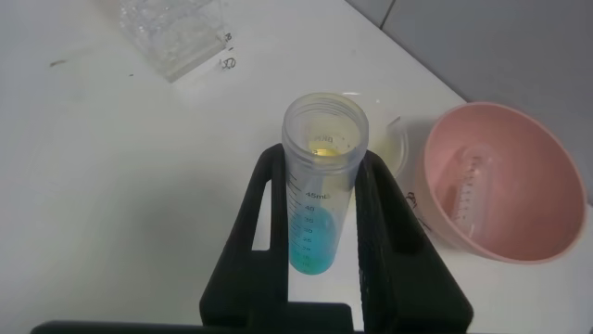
**check: width of the pink bowl < 3.1 inches? True or false?**
False

**What is the distance between the camera and the pink bowl (inches)? Leave out the unit.**
11

